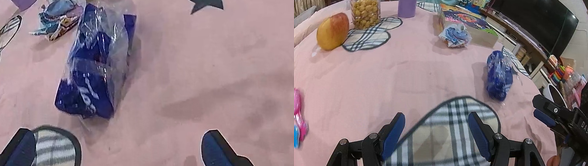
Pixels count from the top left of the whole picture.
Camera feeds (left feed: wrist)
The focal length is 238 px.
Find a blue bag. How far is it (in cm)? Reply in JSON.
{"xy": [98, 58], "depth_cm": 17.7}
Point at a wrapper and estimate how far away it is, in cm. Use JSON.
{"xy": [57, 14], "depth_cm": 28.5}
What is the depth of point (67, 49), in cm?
27.5
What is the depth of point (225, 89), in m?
0.15
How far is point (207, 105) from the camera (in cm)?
14.7
